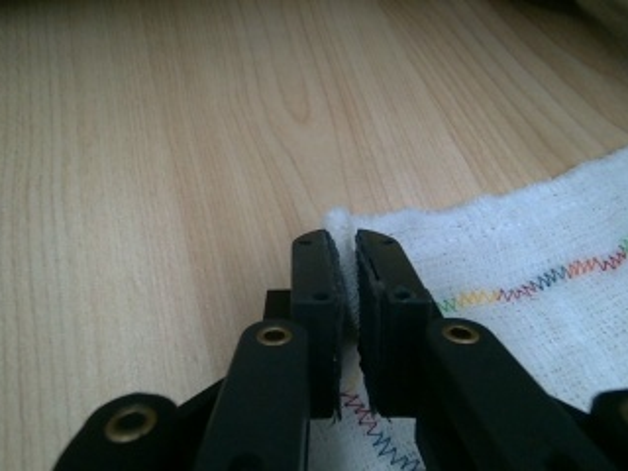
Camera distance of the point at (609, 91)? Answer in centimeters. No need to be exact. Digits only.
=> 17
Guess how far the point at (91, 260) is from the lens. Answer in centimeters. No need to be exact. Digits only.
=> 11
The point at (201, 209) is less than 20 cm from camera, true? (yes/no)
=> yes
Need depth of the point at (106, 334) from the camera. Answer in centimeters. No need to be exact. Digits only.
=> 10
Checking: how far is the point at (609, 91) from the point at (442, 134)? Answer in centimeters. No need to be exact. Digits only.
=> 8
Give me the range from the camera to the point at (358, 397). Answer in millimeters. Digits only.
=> 86
